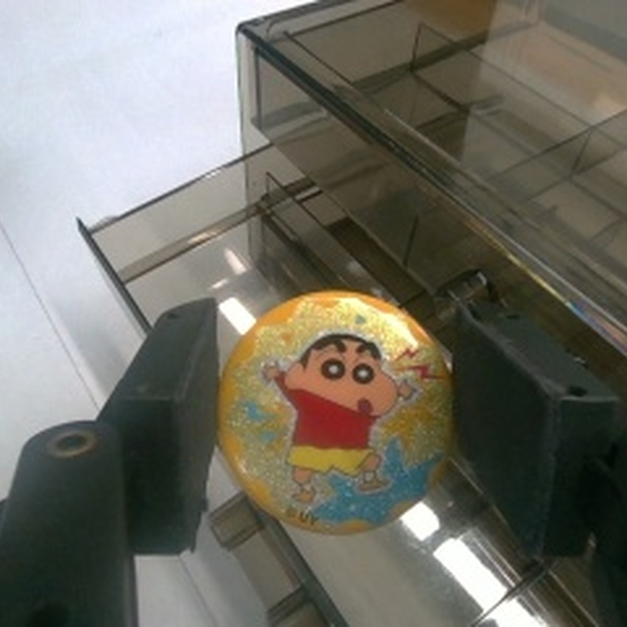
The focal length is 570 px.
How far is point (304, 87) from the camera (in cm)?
14.6
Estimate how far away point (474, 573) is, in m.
0.170
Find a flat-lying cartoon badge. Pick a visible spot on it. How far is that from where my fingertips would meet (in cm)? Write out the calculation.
Where the fingertips would meet: at (331, 346), depth ≈ 11.2 cm
Flat-lying cartoon badge: at (335, 398), depth ≈ 8.5 cm
Ahead = object depth − fingertip depth = 8.5 − 11.2 = -2.7 cm
Right of the fingertips ≈ -0.1 cm
Down from the fingertips ≈ 0.6 cm
Total distance = √(ahead² + right² + down²) = √((-2.7)² + (-0.1)² + 0.6²) = 2.8 cm
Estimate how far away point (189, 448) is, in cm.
7.7
